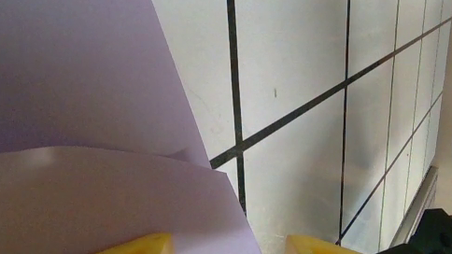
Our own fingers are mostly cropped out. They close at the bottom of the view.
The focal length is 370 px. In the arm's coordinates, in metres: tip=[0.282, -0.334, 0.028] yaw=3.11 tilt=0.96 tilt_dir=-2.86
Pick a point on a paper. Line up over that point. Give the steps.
Paper: at (48, 50)
Going straight down, the gripper lands at: (190, 237)
Offset right in the image: about -0.033 m
Offset up in the image: about 0.051 m
Image right, in the arm's axes = (cos(yaw), sin(yaw)) = (cos(3.11), sin(3.11)) = (-1.000, 0.032)
Image up, in the arm's axes = (-sin(yaw), cos(yaw)) = (-0.032, -1.000)
Move = offset right * image right + offset up * image up = -0.033 * (-1.000, 0.032) + 0.051 * (-0.032, -1.000) = (0.031, -0.052) m
Goal = tip + move = (0.282, -0.334) + (0.031, -0.052) = (0.313, -0.386) m
Distance to move = sqrt(0.031^2 + (-0.052)^2) = 0.061 m
Already lined up (within 0.02 m)? 0.061 >= 0.02, so no
